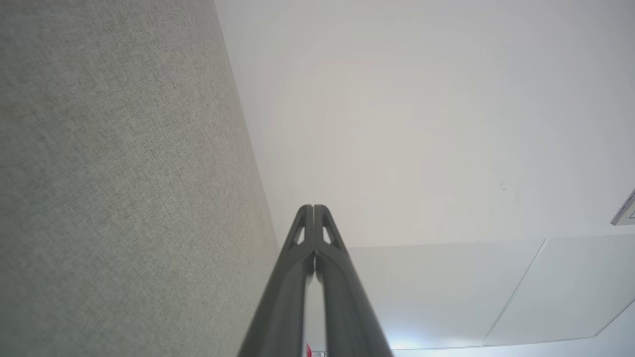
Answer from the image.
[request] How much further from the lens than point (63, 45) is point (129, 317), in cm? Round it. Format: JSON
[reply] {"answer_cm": 3}
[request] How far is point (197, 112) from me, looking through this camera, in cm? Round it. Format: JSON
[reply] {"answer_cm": 24}
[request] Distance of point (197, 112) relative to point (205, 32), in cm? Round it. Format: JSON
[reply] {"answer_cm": 11}
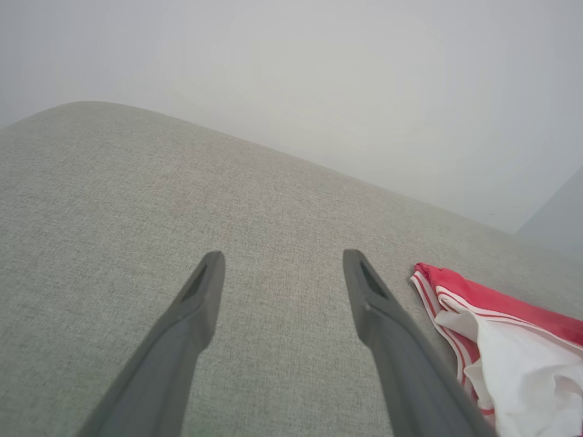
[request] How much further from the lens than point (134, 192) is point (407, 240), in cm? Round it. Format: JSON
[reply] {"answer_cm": 5}
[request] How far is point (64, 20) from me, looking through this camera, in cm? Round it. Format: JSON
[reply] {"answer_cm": 50}
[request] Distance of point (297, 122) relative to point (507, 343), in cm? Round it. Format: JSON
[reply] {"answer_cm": 52}
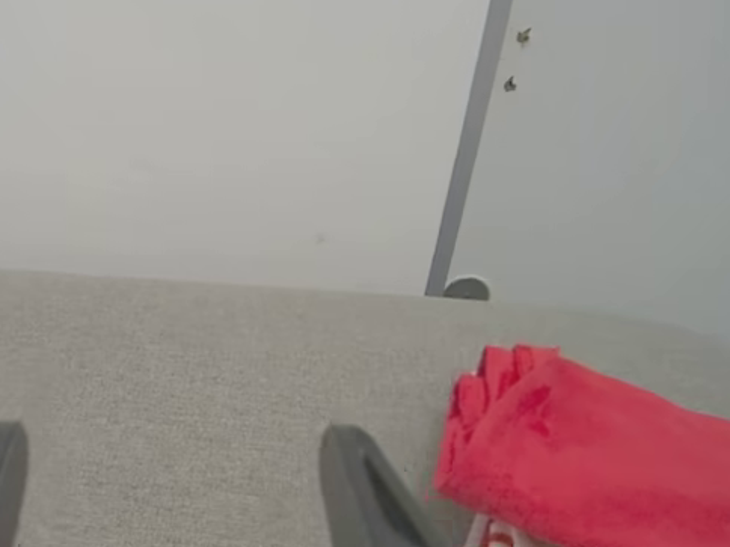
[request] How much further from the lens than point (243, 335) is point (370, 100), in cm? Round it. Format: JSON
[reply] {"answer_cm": 23}
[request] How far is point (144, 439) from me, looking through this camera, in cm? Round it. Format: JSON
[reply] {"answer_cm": 32}
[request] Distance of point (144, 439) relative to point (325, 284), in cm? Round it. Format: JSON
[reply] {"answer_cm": 40}
